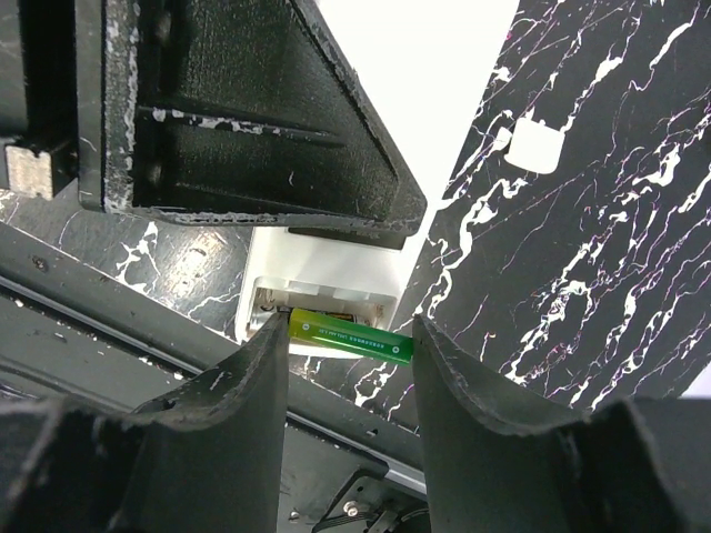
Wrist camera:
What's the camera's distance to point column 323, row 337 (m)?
0.14 m.
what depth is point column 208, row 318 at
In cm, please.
32 cm.
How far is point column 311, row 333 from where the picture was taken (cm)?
14 cm.
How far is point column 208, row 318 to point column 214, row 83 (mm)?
254 mm.
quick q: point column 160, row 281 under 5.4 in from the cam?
No.
